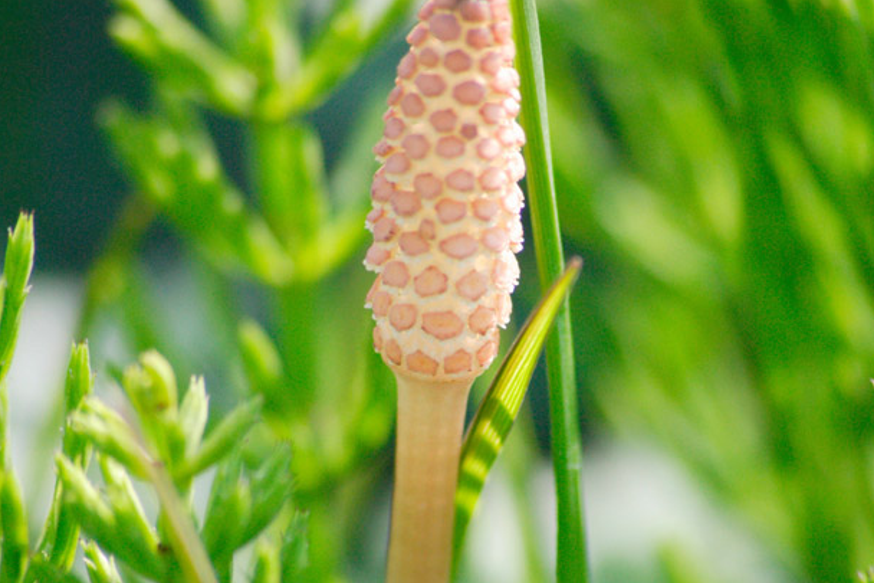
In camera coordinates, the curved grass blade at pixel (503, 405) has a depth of 11.4 centimeters.
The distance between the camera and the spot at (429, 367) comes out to 11.4 centimeters.
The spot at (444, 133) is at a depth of 10.7 centimeters.
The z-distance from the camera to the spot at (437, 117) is 10.7 centimeters.
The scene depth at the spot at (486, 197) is 10.9 centimeters.
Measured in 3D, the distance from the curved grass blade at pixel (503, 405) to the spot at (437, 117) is 2.1 centimeters.
